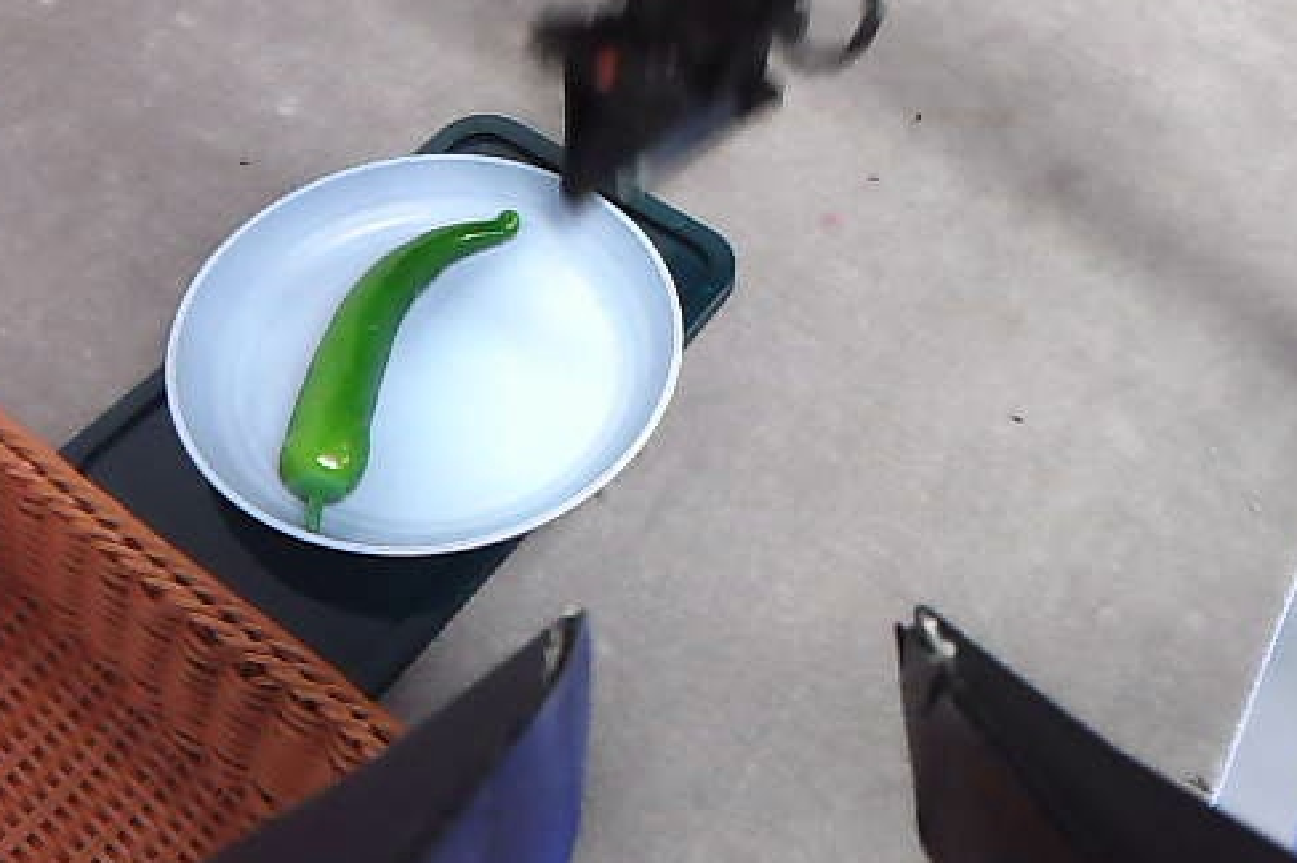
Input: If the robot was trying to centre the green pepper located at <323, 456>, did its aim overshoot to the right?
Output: yes
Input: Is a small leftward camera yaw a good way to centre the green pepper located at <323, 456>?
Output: yes
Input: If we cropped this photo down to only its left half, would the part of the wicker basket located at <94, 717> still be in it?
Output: yes
